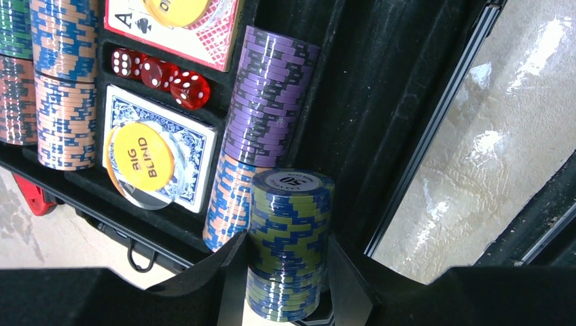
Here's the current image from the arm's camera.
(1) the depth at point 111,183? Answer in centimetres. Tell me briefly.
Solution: I'd estimate 22.3 centimetres.
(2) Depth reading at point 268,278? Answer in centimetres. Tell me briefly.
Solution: Around 13.1 centimetres.
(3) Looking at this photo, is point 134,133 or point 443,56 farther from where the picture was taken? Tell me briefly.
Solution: Point 134,133 is further.
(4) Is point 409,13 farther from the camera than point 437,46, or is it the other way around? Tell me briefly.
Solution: That's point 409,13.
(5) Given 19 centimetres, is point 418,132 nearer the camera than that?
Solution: Yes
